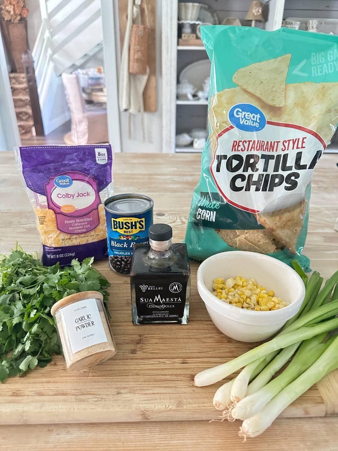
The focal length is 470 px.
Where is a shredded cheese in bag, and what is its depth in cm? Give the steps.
Position in the image: (69, 198)
Edge pixels: (61, 146), (79, 259)
Size in the image = sqrt((79 - 61)^2 + (259 - 146)^2) = 114 px
Real size ≈ 18.2 cm
Depth = focal length * real size / size in the image = 470 * 18.2 / 114 = 75.0 cm
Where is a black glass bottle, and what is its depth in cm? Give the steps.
Position in the image: (160, 279)
Edge pixels: (159, 323), (160, 223)
Size in the image = sqrt((160 - 159)^2 + (323 - 223)^2) = 100 px
Real size ≈ 13.8 cm
Depth = focal length * real size / size in the image = 470 * 13.8 / 100 = 64.9 cm
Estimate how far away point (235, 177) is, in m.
0.75
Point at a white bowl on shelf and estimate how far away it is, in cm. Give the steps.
Position in the image: (264, 277)
Edge pixels: (196, 279), (299, 307)
Size in the image = sqrt((299 - 196)^2 + (307 - 279)^2) = 107 px
Real size ≈ 14.6 cm
Depth = focal length * real size / size in the image = 470 * 14.6 / 107 = 64.1 cm
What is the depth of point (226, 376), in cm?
58.6
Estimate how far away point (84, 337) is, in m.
0.58
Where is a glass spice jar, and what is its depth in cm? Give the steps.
Position in the image: (83, 330)
Edge pixels: (76, 293), (90, 366)
Size in the image = sqrt((90 - 76)^2 + (366 - 293)^2) = 74 px
Real size ≈ 9.3 cm
Depth = focal length * real size / size in the image = 470 * 9.3 / 74 = 59.1 cm
